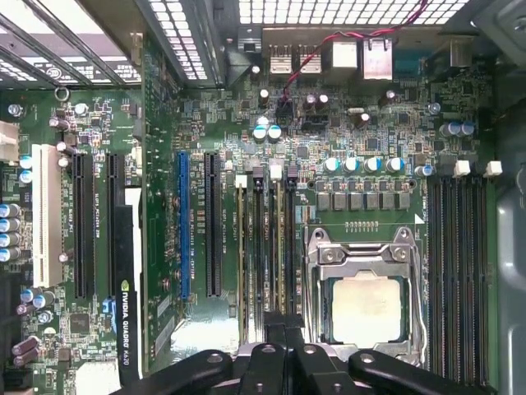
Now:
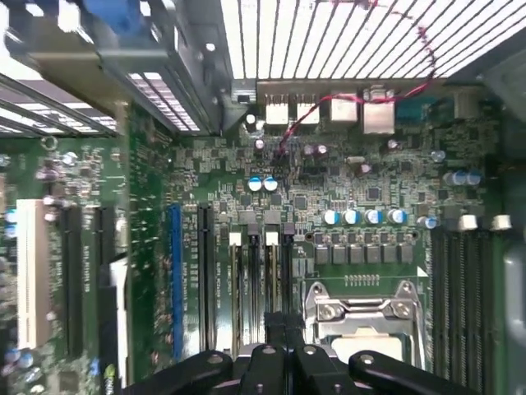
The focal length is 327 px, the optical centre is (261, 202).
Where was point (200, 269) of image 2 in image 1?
[207, 213]
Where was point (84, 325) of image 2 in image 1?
[94, 269]
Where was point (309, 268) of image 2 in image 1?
[311, 215]
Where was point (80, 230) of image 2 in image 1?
[92, 177]
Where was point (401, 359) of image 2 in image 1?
[399, 300]
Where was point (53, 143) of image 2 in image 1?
[65, 94]
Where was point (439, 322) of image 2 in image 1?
[435, 266]
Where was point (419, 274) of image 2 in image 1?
[416, 221]
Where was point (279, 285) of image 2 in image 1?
[282, 231]
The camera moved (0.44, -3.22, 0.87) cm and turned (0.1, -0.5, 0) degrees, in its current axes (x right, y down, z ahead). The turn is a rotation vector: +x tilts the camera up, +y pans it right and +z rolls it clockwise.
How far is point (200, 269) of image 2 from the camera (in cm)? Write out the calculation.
Same point in image 1: (207, 213)
Lens distortion: small
With the camera's turn undone = (207, 213) rotated by (-0.1, 0.5, 0) degrees = (210, 214)
Parallax in y = 214 − 269 = -55 px
Pixels from centre = 214 − 202 = 12 px
Depth = (focal length × move down − pixels from centre × move ahead) ÷ parallax = (327 × (-3.22) − 12 × 0.87) ÷ (-55) = (-1052.94 − 10.44) ÷ (-55) = -1063.38 ÷ (-55) = 19.3 cm
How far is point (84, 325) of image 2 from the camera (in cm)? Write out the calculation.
Same point in image 1: (94, 269)
Lens distortion: small
With the camera's turn undone = (94, 269) rotated by (-0.1, 0.5, 0) degrees = (98, 269)
Parallax in y = 269 − 325 = -56 px
Pixels from centre = 269 − 202 = 67 px
Depth = (focal length × move down − pixels from centre × move ahead) ÷ parallax = (327 × (-3.22) − 67 × 0.87) ÷ (-56) = (-1052.94 − 58.29) ÷ (-56) = -1111.23 ÷ (-56) = 19.8 cm
